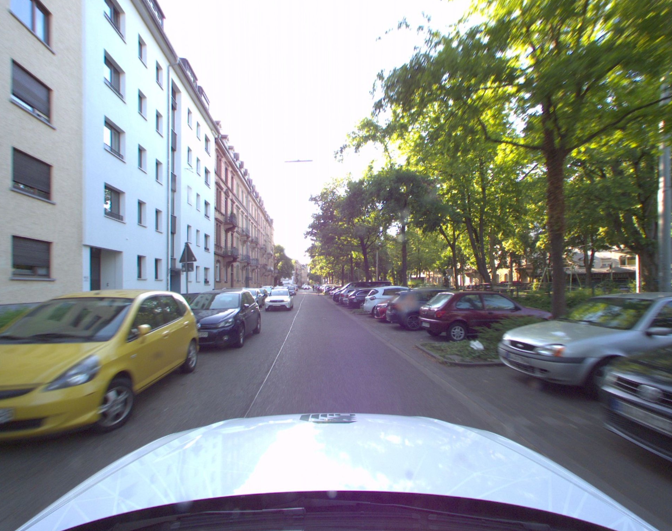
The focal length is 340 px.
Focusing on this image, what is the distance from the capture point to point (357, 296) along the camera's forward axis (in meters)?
22.0

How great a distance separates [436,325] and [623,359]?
603 centimetres

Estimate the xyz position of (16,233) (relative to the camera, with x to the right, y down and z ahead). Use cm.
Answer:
(-1006, -98, 1037)

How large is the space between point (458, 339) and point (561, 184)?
436 cm

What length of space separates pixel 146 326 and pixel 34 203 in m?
9.79

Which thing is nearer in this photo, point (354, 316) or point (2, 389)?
point (2, 389)

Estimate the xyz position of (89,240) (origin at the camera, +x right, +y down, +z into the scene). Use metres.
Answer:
(-10.29, -1.00, 13.81)

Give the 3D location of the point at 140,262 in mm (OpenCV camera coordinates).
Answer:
(-10975, -149, 18661)

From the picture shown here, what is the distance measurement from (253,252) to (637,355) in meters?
55.9

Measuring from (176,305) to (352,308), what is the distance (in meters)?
19.2

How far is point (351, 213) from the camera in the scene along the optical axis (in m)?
22.6

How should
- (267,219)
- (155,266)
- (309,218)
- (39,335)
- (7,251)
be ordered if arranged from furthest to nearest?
1. (267,219)
2. (309,218)
3. (155,266)
4. (7,251)
5. (39,335)

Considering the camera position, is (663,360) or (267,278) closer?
(663,360)

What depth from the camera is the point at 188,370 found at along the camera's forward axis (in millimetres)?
5919

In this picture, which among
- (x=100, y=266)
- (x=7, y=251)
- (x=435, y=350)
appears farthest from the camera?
(x=100, y=266)

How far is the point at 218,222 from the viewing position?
34866mm

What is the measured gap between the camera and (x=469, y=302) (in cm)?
969

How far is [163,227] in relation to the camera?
69.7 ft

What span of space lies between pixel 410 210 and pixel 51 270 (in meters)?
18.7

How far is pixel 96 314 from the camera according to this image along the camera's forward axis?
507 centimetres

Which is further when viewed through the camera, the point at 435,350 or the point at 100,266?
the point at 100,266

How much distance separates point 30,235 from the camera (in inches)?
430

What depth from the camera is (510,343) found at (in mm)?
5524
